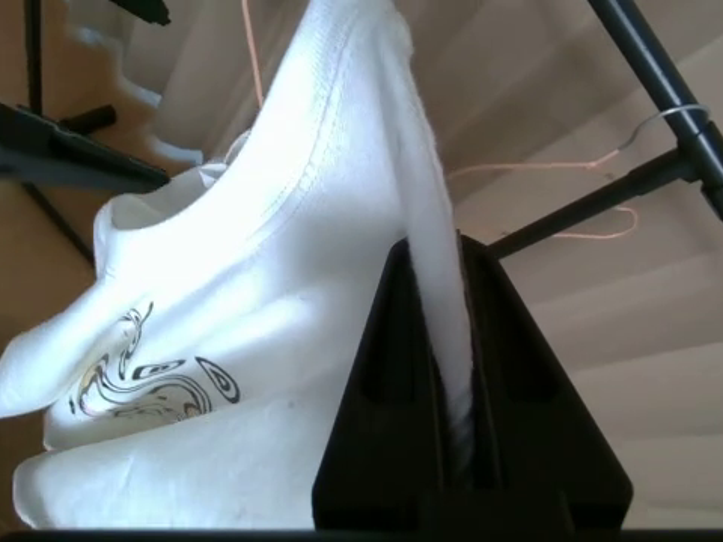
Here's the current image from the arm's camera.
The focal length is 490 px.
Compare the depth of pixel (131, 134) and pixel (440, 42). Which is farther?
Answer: pixel (131, 134)
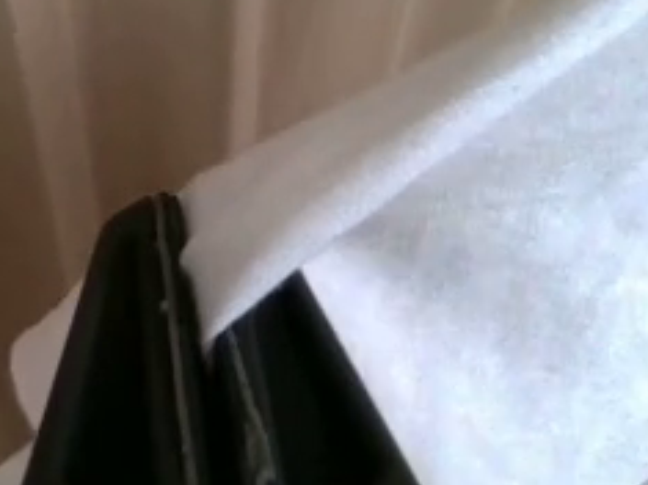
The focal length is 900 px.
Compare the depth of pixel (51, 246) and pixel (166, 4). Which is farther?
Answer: pixel (51, 246)
